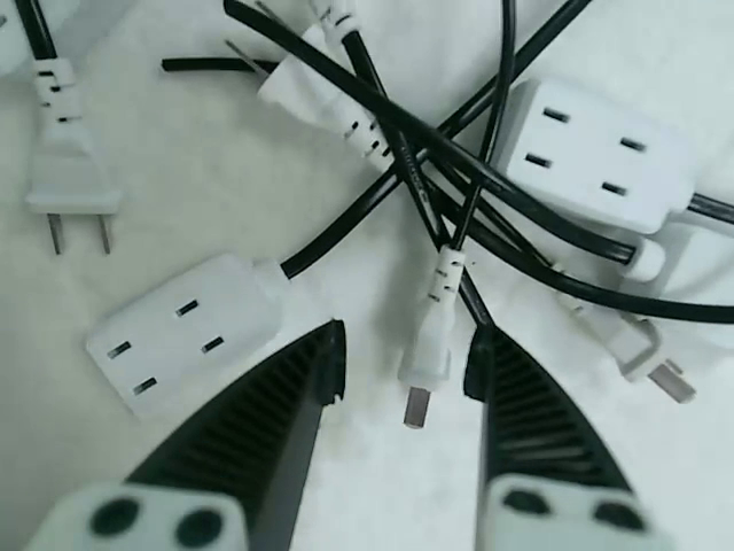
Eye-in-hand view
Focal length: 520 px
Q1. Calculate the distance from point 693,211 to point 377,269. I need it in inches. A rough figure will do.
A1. ~4 inches.

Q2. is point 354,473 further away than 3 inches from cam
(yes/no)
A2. Yes.

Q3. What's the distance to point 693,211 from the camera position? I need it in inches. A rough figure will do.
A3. ~6 inches.

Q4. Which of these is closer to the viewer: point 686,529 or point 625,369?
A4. Point 625,369.

